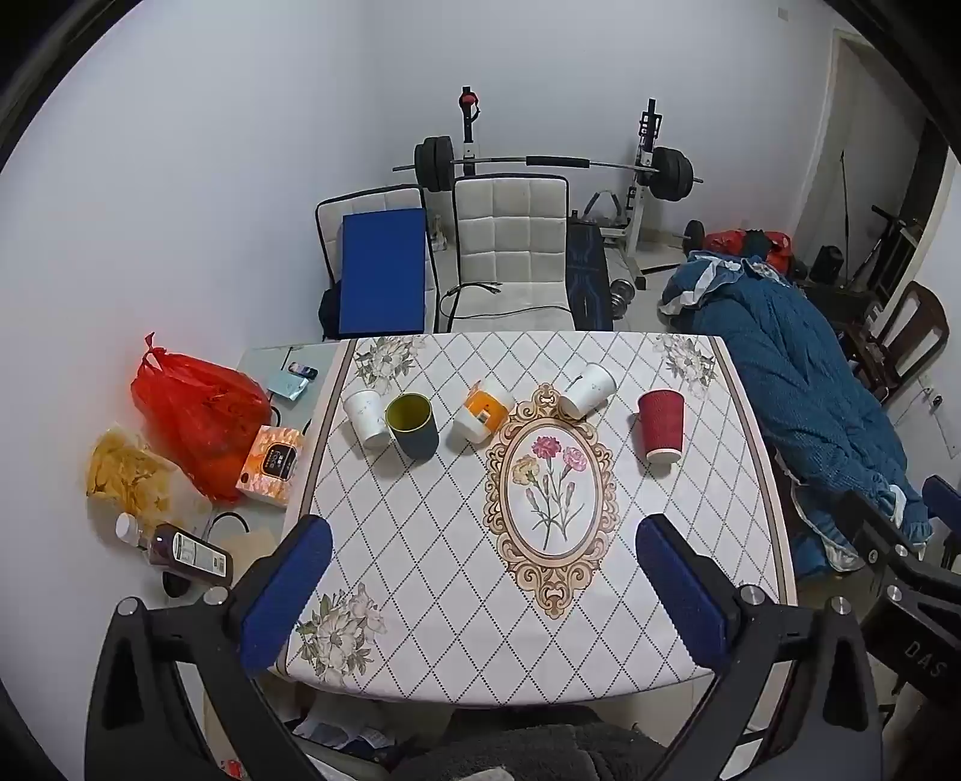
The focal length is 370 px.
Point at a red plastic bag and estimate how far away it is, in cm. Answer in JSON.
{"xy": [199, 415], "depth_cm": 49.8}
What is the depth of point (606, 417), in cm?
63.3
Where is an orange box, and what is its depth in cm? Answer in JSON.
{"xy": [271, 466], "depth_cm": 55.2}
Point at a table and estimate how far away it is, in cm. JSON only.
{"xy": [421, 571], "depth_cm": 50.2}
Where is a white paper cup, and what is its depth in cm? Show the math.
Pixel: (367, 418)
Edge pixels: (358, 391), (378, 450)
Apparent size = √((378 - 358)² + (450 - 391)²) = 62 px
Actual size ≈ 10.7 cm
Depth = focal length · actual size / apparent size = 370 · 10.7 / 62 = 63.9 cm
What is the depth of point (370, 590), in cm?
48.5
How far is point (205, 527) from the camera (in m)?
0.532
